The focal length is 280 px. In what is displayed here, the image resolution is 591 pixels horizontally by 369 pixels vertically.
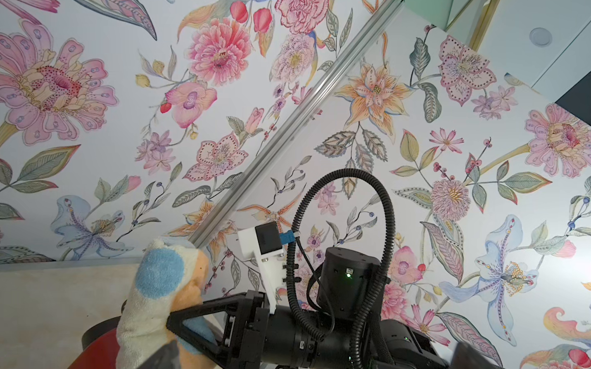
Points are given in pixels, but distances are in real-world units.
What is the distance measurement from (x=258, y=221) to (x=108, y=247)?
1.165 ft

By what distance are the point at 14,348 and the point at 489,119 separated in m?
0.97

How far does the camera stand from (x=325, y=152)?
31.20 inches

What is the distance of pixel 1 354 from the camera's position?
37.7 centimetres

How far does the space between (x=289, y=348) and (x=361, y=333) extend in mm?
76

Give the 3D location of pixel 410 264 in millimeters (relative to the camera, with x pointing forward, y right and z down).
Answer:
(660, 288, 188)

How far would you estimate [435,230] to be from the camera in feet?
2.15

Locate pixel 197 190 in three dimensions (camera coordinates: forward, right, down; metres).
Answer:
(0.735, -0.248, 0.017)

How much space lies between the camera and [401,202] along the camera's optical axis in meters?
0.70

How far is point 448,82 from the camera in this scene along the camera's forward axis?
71.4cm

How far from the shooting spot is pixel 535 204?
0.59 meters

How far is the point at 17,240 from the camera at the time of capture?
490 millimetres

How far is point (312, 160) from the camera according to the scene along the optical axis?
31.51 inches

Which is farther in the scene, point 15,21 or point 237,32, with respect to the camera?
point 237,32

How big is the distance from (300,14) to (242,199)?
481mm

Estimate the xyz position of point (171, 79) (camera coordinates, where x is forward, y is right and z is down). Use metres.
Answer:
(0.500, -0.207, -0.165)

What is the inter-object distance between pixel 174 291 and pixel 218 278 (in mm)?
588

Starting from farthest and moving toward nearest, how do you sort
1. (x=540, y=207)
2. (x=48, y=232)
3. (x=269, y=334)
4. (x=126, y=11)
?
(x=540, y=207), (x=48, y=232), (x=126, y=11), (x=269, y=334)

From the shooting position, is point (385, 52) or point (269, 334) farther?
point (385, 52)

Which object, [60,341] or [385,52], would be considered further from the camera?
[385,52]

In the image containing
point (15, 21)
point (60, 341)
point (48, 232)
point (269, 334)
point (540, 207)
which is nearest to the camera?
point (269, 334)

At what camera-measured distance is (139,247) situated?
0.72m

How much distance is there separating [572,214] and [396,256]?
1.282 ft
